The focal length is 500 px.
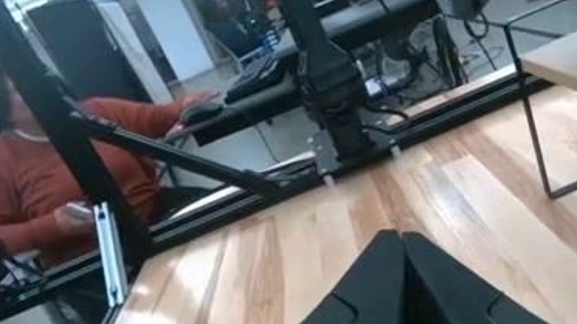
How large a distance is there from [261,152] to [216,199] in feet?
1.49

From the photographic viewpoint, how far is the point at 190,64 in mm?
4344

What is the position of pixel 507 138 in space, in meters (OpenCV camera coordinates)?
(0.292, -0.031, 0.638)

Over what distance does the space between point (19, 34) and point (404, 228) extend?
0.55 m

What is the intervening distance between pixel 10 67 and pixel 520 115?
27.17 inches

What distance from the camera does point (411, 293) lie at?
8.4 cm

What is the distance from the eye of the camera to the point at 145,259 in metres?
0.81

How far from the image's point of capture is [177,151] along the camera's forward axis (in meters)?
0.76

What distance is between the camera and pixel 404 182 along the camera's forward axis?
0.66 meters

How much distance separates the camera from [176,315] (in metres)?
0.60

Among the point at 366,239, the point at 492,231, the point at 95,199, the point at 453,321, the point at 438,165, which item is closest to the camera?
the point at 453,321

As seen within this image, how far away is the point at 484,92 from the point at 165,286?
55.6 centimetres

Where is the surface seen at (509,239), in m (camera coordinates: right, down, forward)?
(0.207, 0.073, 0.448)

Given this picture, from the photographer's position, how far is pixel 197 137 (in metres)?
1.27

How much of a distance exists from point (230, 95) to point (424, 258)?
124.2 centimetres

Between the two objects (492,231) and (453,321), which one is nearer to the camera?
(453,321)

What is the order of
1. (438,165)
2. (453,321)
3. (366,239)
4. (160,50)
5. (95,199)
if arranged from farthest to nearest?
1. (160,50)
2. (95,199)
3. (438,165)
4. (366,239)
5. (453,321)

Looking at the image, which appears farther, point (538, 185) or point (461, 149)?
point (461, 149)

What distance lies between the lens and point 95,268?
2.674 ft

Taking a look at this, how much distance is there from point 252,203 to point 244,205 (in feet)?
0.04

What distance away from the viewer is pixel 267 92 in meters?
1.26

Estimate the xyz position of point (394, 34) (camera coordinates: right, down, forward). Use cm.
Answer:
(27.6, -32.8, 128.0)

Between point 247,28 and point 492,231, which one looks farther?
point 247,28
